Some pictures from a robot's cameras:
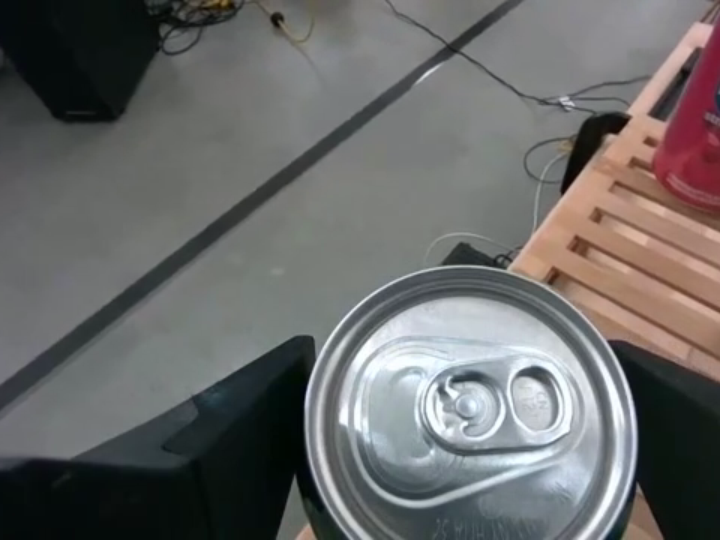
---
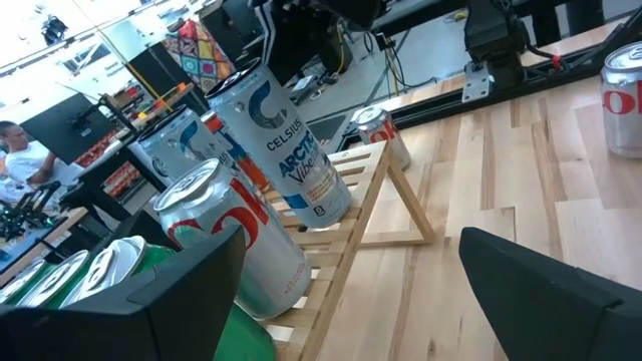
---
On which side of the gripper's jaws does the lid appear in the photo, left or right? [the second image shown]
left

